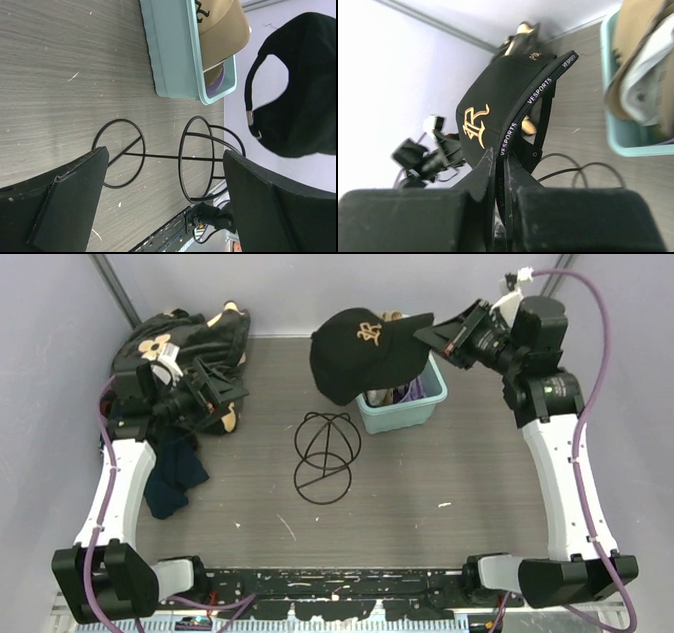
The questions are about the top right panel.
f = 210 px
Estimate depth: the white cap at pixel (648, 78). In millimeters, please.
309 millimeters
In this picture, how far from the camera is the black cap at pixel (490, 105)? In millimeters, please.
193 millimeters
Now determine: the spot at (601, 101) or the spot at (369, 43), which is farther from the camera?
the spot at (369, 43)
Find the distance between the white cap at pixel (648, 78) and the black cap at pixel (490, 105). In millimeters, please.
261 millimeters
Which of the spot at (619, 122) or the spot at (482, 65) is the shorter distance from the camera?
the spot at (619, 122)
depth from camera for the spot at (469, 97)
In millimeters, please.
230 millimeters
